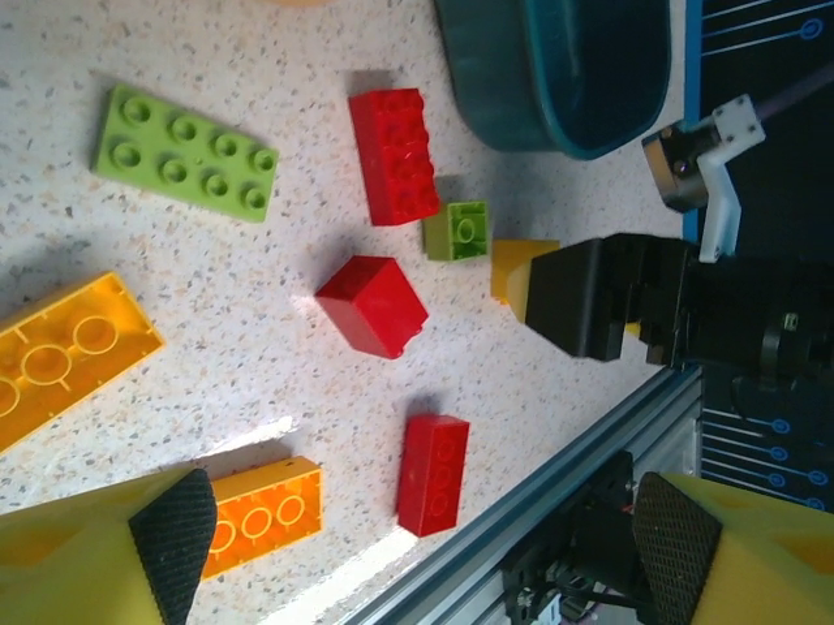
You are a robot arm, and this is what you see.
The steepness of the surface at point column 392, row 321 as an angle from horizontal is 0°.
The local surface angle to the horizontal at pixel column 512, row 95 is 85°.
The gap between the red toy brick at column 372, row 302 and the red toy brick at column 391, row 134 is 0.7 inches.
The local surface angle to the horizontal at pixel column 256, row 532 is 1°.
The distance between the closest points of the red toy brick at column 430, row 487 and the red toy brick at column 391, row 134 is 4.3 inches.
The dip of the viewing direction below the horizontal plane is 47°.
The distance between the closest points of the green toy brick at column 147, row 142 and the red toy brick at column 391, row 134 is 2.0 inches.
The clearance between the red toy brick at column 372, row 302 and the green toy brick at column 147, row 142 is 1.7 inches.
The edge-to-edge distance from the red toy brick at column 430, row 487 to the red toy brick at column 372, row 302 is 2.3 inches.
